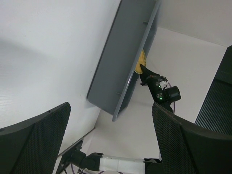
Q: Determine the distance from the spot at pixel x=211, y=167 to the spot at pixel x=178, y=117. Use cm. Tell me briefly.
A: My estimate is 4.2 centimeters.
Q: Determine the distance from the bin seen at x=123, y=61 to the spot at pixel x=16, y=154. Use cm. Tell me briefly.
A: My estimate is 48.1 centimeters.
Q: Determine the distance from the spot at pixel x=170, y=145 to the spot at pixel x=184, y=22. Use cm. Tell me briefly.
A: My estimate is 73.2 centimeters.
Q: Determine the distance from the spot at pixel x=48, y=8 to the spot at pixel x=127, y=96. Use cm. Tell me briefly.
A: My estimate is 65.3 centimeters.
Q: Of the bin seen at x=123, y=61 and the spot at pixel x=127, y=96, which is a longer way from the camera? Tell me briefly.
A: The spot at pixel x=127, y=96, it's more distant.
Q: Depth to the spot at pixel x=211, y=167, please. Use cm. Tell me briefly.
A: Maybe 5.8 centimeters.
